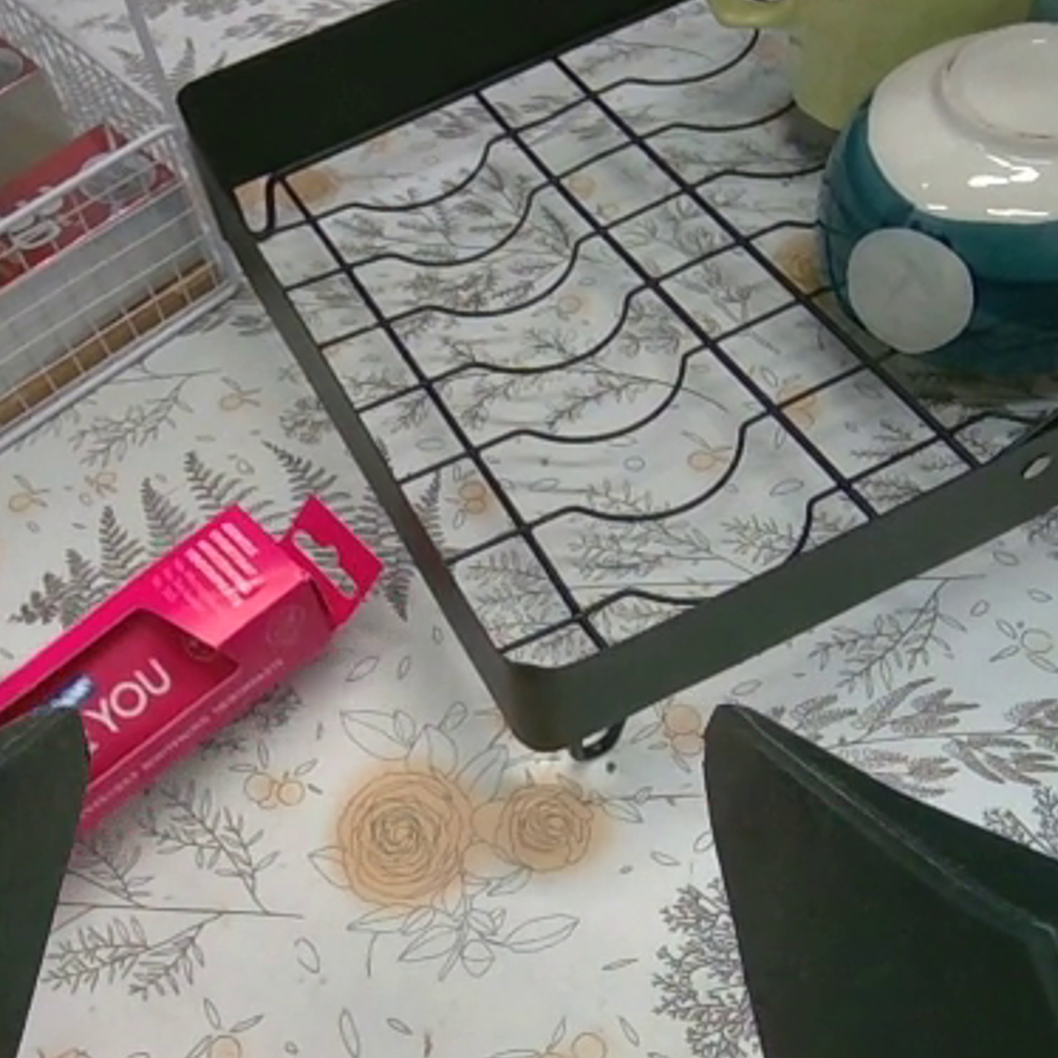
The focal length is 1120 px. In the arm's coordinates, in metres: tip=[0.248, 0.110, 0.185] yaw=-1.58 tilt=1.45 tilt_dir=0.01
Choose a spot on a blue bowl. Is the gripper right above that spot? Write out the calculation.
Blue bowl: at (1016, 182)
Where the gripper would land: (510, 1018)
Gap right in the image ~ 0.161 m
Gap up in the image ~ 0.201 m
Image right, in the arm's axes = (cos(yaw), sin(yaw)) = (cos(-1.58), sin(-1.58)) = (-0.009, -1.000)
Image up, in the arm's axes = (-sin(yaw), cos(yaw)) = (1.000, -0.009)
Move = gap right * image right + gap up * image up = 0.161 * (-0.009, -1.000) + 0.201 * (1.000, -0.009) = (0.200, -0.163) m
Goal = tip + move = (0.248, 0.110) + (0.200, -0.163) = (0.448, -0.053) m
Length of the move = sqrt(0.200**2 + (-0.163)**2) = 0.258 m
Lined up (within 0.02 m)? 0.258 >= 0.02, so no
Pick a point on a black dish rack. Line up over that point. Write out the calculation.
Black dish rack: at (994, 468)
Where the gripper would land: (510, 1018)
Gap right in the image ~ 0.136 m
Gap up in the image ~ 0.115 m
Image right, in the arm's axes = (cos(yaw), sin(yaw)) = (cos(-1.58), sin(-1.58)) = (-0.009, -1.000)
Image up, in the arm's axes = (-sin(yaw), cos(yaw)) = (1.000, -0.009)
Move = gap right * image right + gap up * image up = 0.136 * (-0.009, -1.000) + 0.115 * (1.000, -0.009) = (0.114, -0.137) m
Goal = tip + move = (0.248, 0.110) + (0.114, -0.137) = (0.362, -0.027) m
Length of the move = sqrt(0.114**2 + (-0.137)**2) = 0.178 m
Lined up before moving (within 0.02 m)? 0.178 >= 0.02, so no
